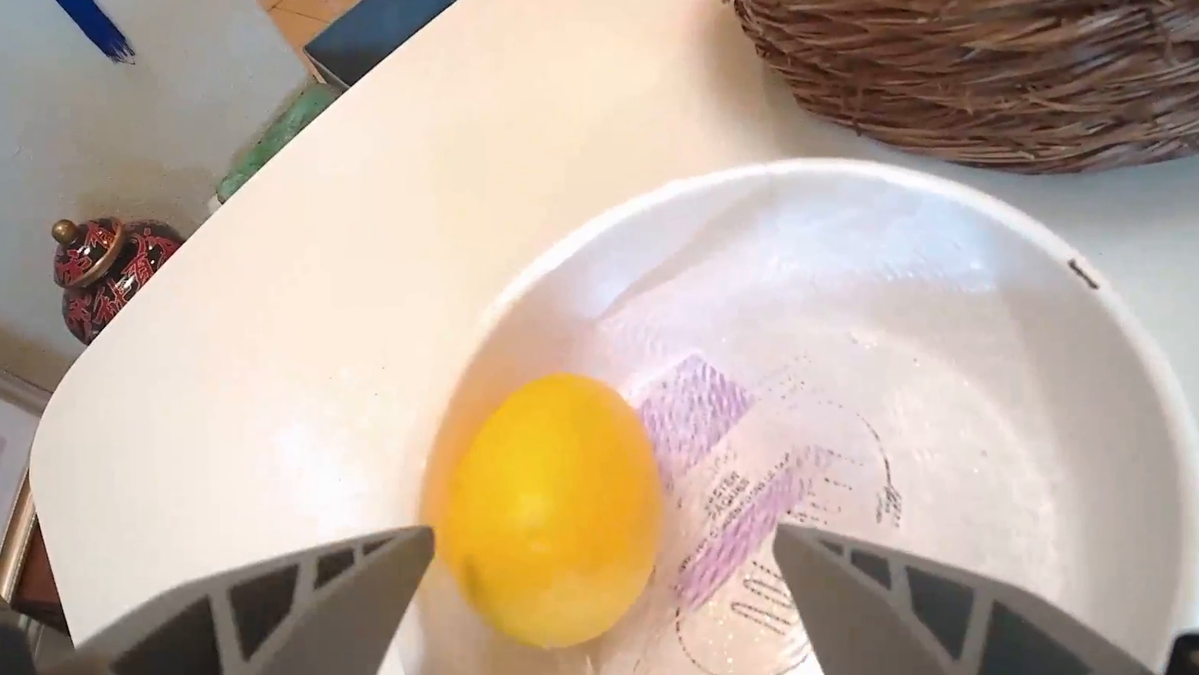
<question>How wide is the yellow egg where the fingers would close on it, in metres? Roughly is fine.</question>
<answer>~0.04 m</answer>
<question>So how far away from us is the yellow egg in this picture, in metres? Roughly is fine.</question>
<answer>~0.13 m</answer>
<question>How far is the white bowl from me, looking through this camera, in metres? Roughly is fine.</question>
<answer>~0.17 m</answer>
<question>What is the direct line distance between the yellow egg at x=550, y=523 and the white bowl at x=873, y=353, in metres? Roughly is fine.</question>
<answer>~0.08 m</answer>
